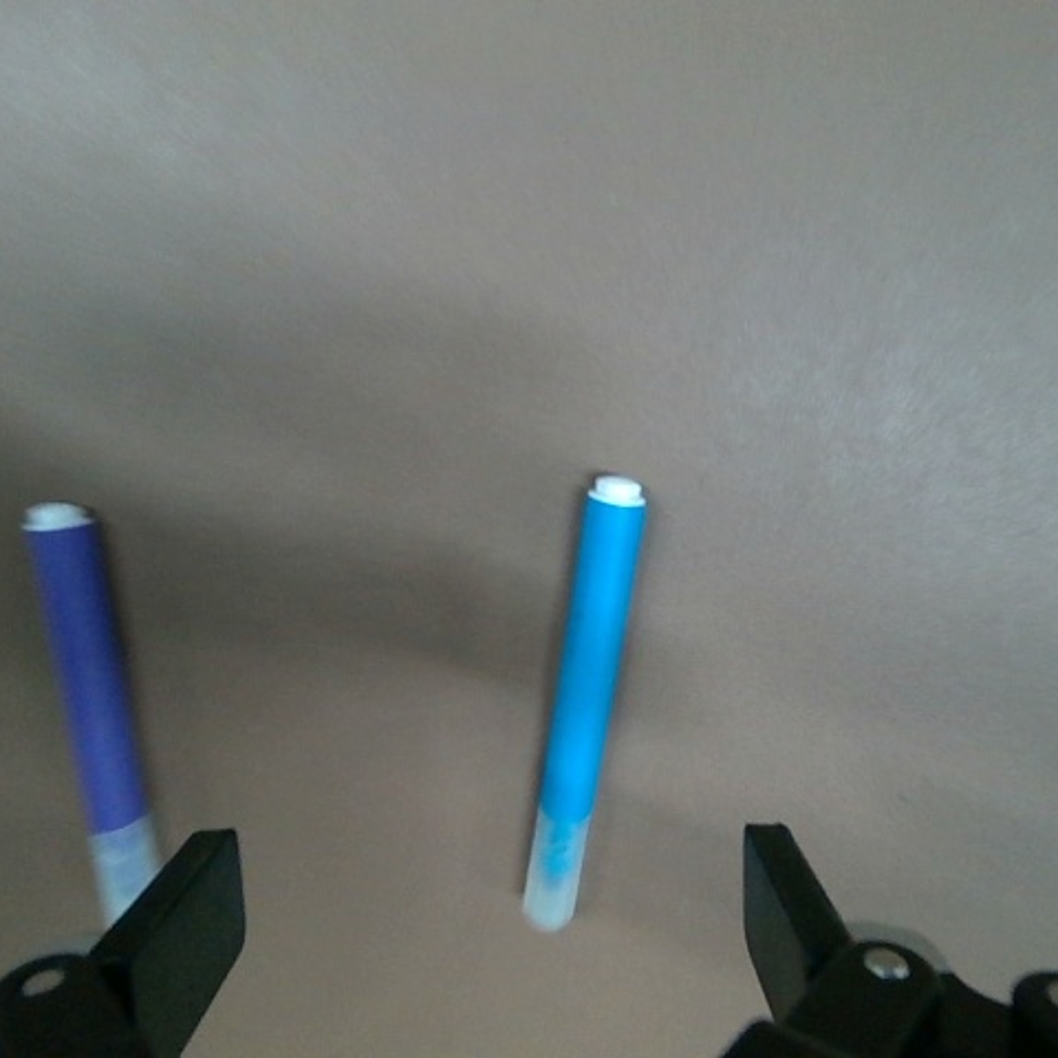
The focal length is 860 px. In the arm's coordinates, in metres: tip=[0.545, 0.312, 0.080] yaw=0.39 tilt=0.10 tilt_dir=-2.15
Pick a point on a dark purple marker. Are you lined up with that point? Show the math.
Dark purple marker: at (89, 697)
Spot straight below the gripper: (532, 689)
Gap right in the image ≈ -0.125 m
Gap up in the image ≈ 0.001 m
Image right, in the arm's axes = (cos(yaw), sin(yaw)) = (cos(0.39), sin(0.39)) = (0.925, 0.380)
Image up, in the arm's axes = (-sin(yaw), cos(yaw)) = (-0.380, 0.925)
Move = gap right × image right + gap up × image up = -0.125 × (0.925, 0.380) + 0.001 × (-0.380, 0.925) = (-0.116, -0.047) m
Target = tip + move = (0.545, 0.312) + (-0.116, -0.047) = (0.429, 0.265) m
Distance to move = √((-0.116)² + (-0.047)²) = 0.125 m
Lined up (within 0.02 m)? 0.125 ≥ 0.02, so no
